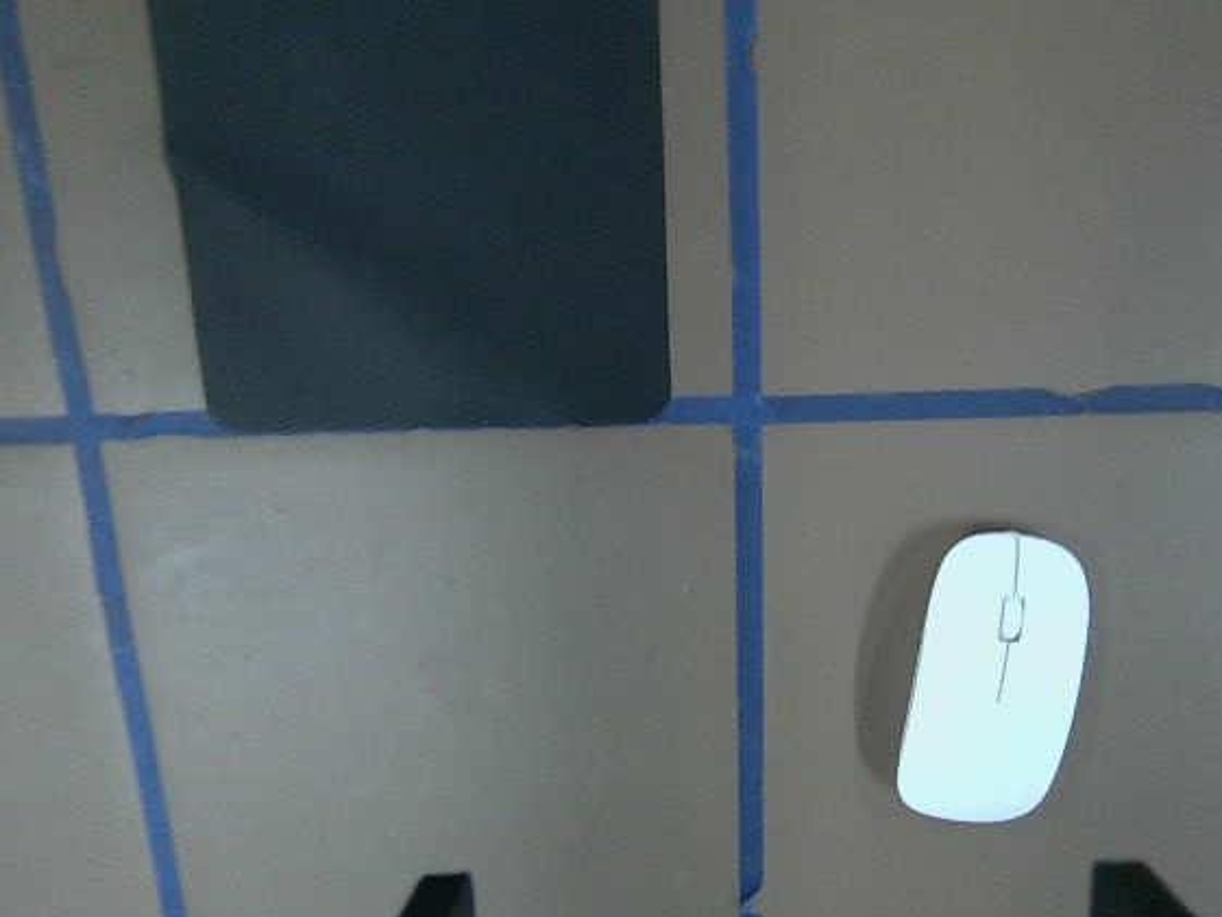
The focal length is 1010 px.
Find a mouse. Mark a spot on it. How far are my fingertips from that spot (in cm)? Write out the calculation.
Where the fingertips would meet: pixel (776, 887), depth ~ 16.0 cm
Mouse: pixel (998, 669), depth ~ 35.2 cm
Forward = object depth - fingertip depth = 35.2 - 16.0 = 19.2 cm
Right of the fingertips ~ 9.2 cm
Down from the fingertips ~ -0.7 cm
Total distance = sqrt(forward**2 + right**2 + down**2) = sqrt(19.2**2 + 9.2**2 + (-0.7)**2) = 21.3 cm
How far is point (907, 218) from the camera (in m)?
0.329
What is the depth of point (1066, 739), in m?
0.359
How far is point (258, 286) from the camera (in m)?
0.338
